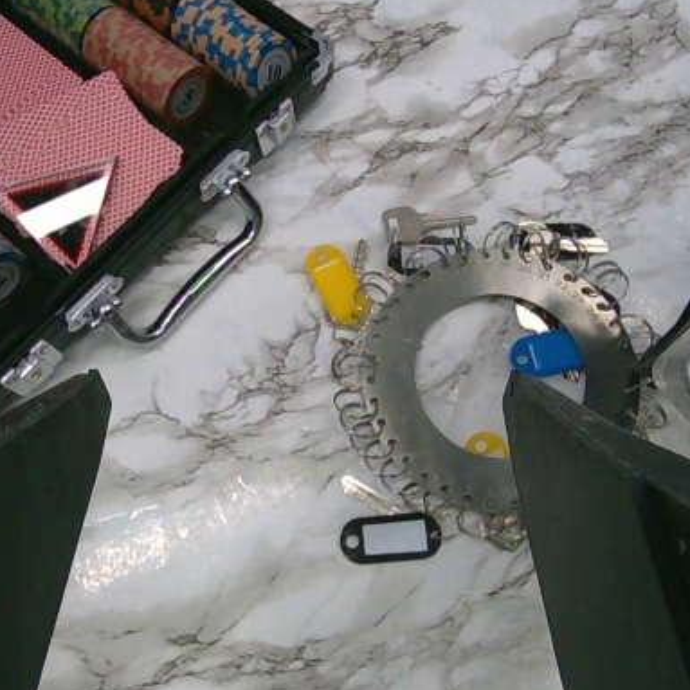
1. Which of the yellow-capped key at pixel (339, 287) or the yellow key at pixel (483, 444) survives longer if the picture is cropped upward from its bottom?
The yellow-capped key.
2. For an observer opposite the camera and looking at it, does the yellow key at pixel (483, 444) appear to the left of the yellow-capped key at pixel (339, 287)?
Yes.
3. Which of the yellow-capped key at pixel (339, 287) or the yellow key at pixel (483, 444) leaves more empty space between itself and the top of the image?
The yellow key.
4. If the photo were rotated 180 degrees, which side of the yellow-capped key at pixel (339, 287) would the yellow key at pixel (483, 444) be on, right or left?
Left.
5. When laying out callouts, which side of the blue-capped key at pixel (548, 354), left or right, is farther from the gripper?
Right.
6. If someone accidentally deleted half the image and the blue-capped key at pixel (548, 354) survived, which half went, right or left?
Left.
